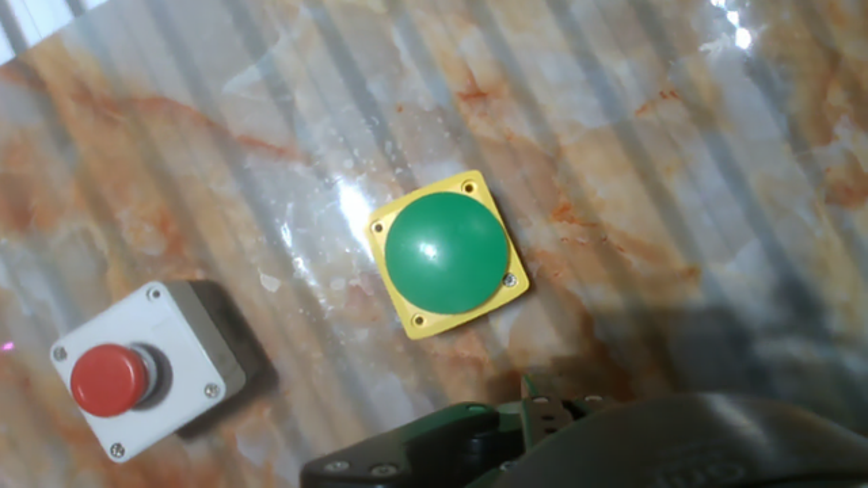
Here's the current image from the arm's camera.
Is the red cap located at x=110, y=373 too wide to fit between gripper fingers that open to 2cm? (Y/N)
Y
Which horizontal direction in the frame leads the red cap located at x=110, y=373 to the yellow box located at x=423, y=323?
right
